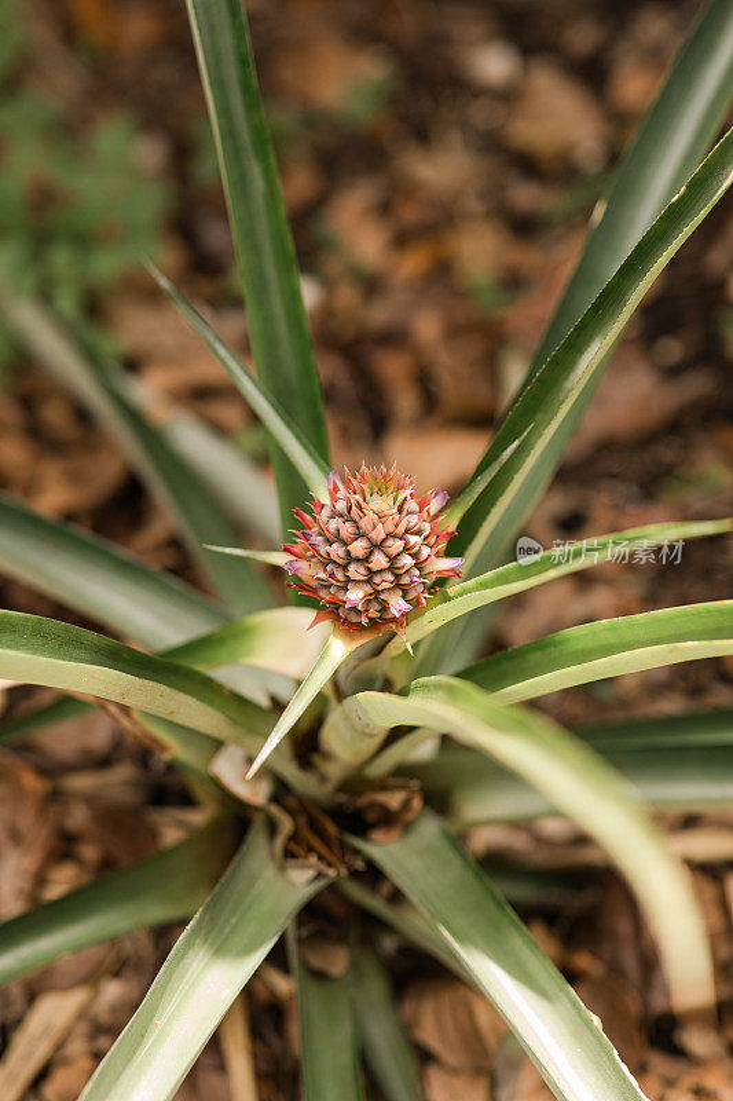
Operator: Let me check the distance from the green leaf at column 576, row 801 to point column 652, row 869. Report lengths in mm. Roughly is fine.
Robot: Approximately 39mm
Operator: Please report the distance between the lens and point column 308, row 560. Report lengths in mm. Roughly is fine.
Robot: Approximately 651mm
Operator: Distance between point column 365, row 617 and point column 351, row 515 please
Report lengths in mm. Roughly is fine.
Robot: Approximately 61mm
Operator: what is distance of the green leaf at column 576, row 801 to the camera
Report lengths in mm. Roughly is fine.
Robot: Approximately 452mm
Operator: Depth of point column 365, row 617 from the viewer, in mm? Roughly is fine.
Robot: Approximately 632mm
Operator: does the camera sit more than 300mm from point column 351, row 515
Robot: Yes
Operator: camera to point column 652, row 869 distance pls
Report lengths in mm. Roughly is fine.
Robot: Approximately 439mm
